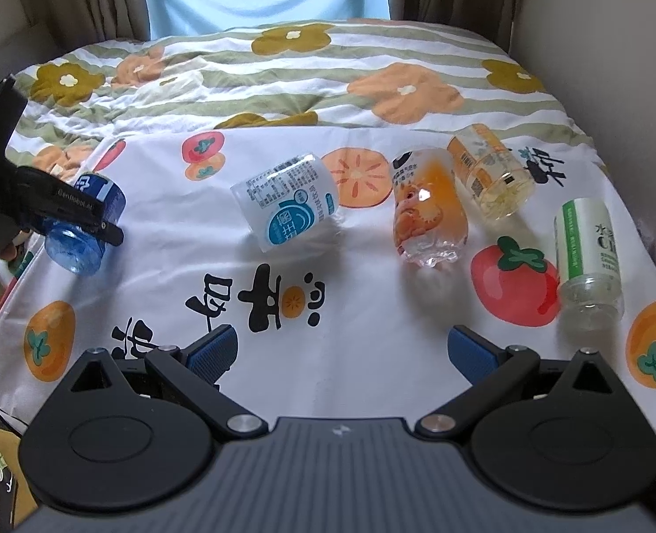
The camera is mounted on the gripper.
Seen from the camera, which is farther off, the white fruit-print cloth at pixel (x=318, y=261) or the spot at (x=77, y=206)? The white fruit-print cloth at pixel (x=318, y=261).
How far back from the lens is the spot at (x=525, y=29)? ~87cm.
How much more distant than the spot at (x=366, y=338) is the spot at (x=199, y=56)? ~61cm.
